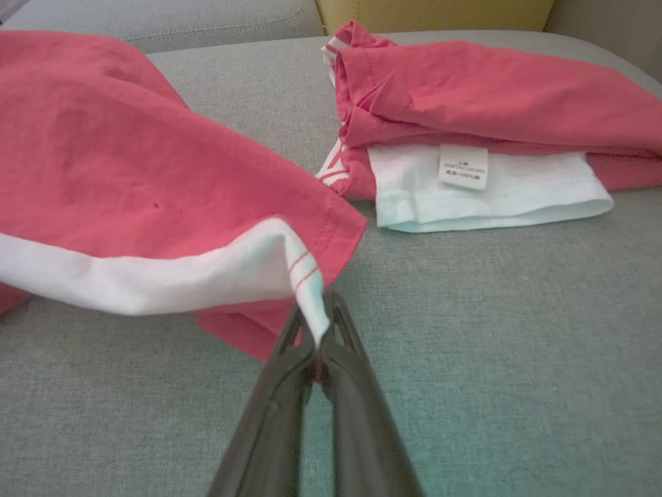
In a 1x2 grid whose cells are indexed by decreasing x, which cell contains the garment seen at (67, 192), column 0 or column 1?
Answer:
column 1
Which way should a virtual pan shift the view, left or right, so that the garment seen at (67, 192) drifts toward the centre?
Answer:
left
Panning which way, left or right, would be sensible if you want the red fabric seen at (508, 101) centred in the shot?
Answer:
right
